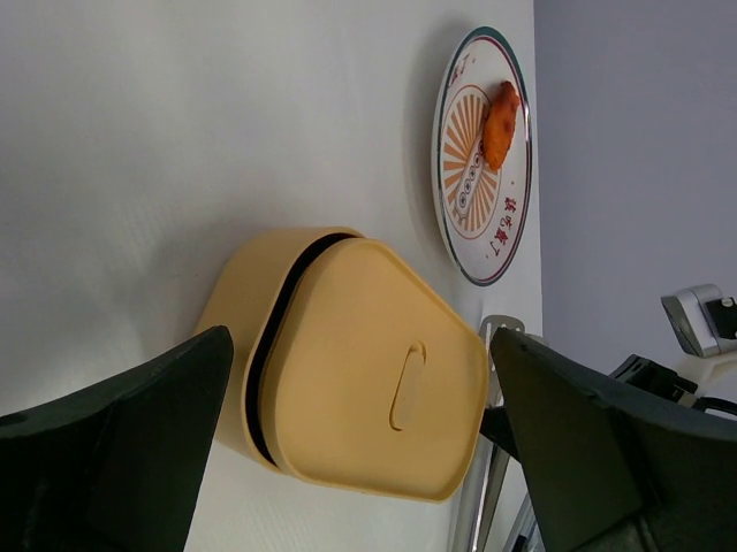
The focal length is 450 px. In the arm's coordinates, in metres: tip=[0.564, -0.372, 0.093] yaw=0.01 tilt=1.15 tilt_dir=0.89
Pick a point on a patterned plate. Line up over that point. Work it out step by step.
Patterned plate: pixel (484, 173)
Where the gripper would land: (305, 328)
Offset right in the image ≈ 0.267 m
Offset up in the image ≈ 0.093 m
Image right, in the arm's axes = (cos(yaw), sin(yaw)) = (cos(0.01), sin(0.01)) = (1.000, 0.010)
Image up, in the arm's axes = (-sin(yaw), cos(yaw)) = (-0.010, 1.000)
Move = offset right × image right + offset up × image up = 0.267 × (1.000, 0.010) + 0.093 × (-0.010, 1.000) = (0.266, 0.096) m
Goal = tip + move = (0.564, -0.372) + (0.266, 0.096) = (0.830, -0.276) m
Length of the move = √(0.266² + 0.096²) = 0.283 m
Lined up already (within 0.02 m)? 0.283 ≥ 0.02, so no
